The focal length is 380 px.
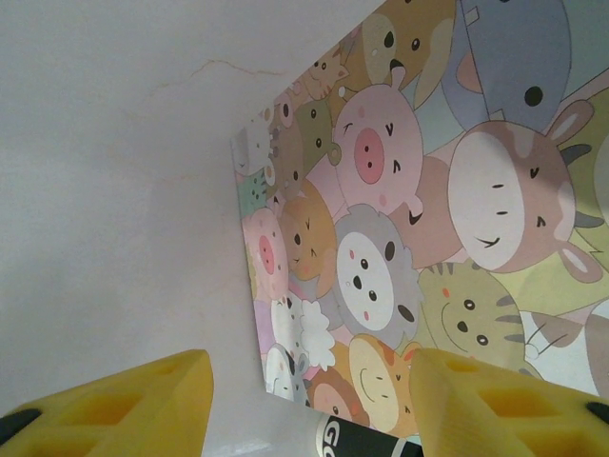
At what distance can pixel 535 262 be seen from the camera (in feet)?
0.428

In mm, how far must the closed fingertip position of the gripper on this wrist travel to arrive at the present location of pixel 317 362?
162

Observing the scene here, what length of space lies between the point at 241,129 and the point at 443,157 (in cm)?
20.9

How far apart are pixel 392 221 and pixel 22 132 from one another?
0.759 ft

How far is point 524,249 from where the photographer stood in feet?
0.437

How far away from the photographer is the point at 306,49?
0.376 meters

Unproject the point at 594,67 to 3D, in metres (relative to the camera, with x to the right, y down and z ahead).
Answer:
(0.088, -0.049, 0.112)

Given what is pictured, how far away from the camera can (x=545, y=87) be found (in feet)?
0.403

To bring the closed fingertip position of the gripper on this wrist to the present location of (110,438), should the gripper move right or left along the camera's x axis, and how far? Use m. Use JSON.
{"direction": "left", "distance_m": 0.031}

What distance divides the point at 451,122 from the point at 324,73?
3.54 inches

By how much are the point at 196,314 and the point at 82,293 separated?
0.078 m

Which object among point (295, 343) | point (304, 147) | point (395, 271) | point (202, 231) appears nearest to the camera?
point (395, 271)

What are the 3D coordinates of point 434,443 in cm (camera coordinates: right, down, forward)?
(2.7, 4.5, 7.8)

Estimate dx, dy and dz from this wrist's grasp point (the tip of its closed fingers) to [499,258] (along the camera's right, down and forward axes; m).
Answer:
(0.072, -0.023, 0.047)

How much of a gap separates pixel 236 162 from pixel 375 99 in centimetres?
16.0

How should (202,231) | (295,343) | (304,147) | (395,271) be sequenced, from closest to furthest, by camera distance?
(395,271) → (304,147) → (295,343) → (202,231)

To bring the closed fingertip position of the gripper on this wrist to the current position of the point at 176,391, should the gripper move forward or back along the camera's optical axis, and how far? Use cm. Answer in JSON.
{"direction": "back", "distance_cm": 2.2}

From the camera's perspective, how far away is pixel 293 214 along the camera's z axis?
0.249 m

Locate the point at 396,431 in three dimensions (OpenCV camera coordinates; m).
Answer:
(0.049, 0.109, 0.198)

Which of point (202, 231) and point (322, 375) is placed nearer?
point (322, 375)

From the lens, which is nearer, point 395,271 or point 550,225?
point 550,225

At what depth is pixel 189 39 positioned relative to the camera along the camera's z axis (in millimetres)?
304

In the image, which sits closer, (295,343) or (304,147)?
(304,147)

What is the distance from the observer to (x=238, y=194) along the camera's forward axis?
1.029ft

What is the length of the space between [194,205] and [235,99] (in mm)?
102

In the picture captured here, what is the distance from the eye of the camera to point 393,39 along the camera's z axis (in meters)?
0.170

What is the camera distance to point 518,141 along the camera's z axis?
0.431 ft
